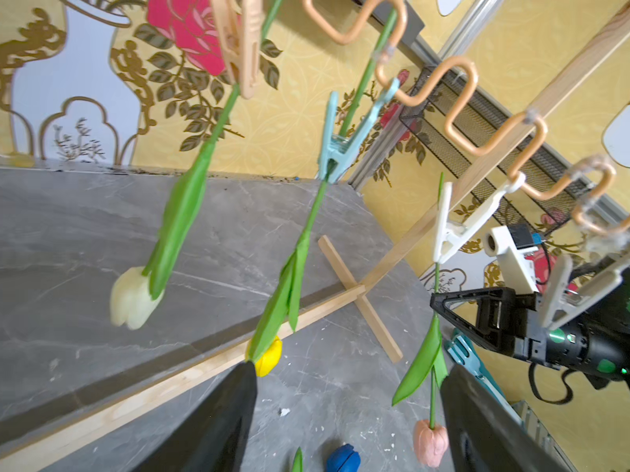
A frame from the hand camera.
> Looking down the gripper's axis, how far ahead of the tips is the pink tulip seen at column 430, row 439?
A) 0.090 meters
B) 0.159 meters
A
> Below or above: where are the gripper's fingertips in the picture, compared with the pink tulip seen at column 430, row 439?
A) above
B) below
A
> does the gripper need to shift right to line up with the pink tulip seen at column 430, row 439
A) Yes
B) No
A
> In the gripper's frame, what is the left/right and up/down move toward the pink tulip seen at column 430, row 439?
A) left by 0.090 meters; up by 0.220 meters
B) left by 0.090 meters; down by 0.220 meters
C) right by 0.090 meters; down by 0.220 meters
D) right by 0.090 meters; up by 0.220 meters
C
